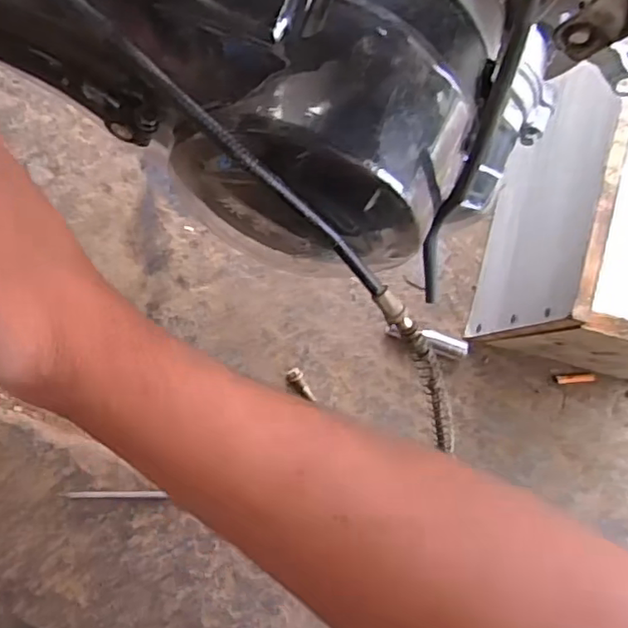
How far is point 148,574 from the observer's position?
1.616 ft

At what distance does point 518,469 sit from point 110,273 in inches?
18.19

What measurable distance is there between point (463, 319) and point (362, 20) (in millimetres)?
402

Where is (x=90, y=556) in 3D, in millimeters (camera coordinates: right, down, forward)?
(-203, 220, 484)

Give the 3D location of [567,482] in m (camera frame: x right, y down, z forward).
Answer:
(0.258, 0.179, 0.637)

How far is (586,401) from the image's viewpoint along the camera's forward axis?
2.140 feet

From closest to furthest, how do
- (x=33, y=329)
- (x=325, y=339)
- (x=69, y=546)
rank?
(x=33, y=329), (x=69, y=546), (x=325, y=339)

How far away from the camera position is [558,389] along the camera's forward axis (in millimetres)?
647

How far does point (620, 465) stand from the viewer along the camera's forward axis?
0.644 metres

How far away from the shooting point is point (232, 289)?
0.579 metres

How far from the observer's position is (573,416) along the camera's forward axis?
0.646 m

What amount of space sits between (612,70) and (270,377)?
13.74 inches

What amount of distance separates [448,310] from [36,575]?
18.66 inches

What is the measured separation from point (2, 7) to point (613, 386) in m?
0.642

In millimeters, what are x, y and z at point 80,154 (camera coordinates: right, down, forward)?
(-233, -155, 571)

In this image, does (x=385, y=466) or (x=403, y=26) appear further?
(x=403, y=26)

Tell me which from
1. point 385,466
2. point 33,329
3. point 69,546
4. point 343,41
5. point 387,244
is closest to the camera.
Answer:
point 33,329

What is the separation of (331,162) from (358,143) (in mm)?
14

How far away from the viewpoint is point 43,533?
0.477 meters

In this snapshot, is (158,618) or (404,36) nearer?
(404,36)

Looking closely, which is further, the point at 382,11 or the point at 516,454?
the point at 516,454

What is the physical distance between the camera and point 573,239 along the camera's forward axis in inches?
19.81

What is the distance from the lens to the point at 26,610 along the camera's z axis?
1.509 ft
